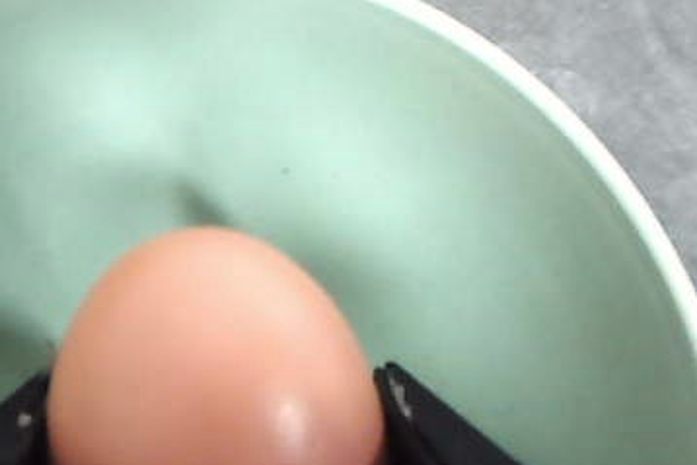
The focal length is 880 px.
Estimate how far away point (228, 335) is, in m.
0.10
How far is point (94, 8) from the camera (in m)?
0.13
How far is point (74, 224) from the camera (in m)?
0.16
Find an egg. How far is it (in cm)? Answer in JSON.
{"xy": [217, 425], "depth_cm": 9.7}
